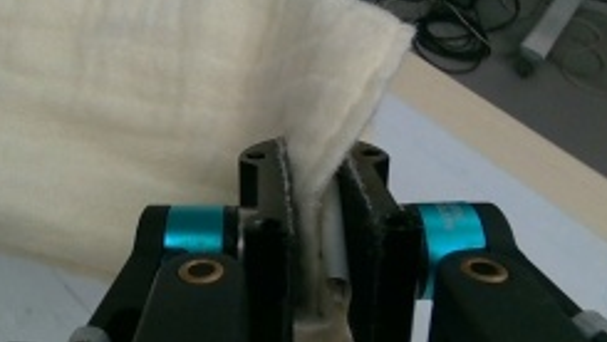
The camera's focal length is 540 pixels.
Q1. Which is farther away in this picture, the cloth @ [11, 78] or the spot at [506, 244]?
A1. The cloth @ [11, 78].

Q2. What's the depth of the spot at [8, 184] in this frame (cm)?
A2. Approx. 13.1 cm.

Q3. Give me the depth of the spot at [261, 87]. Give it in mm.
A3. Approx. 129 mm.

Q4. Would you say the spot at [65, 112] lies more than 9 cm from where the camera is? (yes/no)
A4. Yes.

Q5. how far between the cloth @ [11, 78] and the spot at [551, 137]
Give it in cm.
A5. Approx. 142.0 cm.

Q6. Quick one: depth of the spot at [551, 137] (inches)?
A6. Approx. 54.4 in.

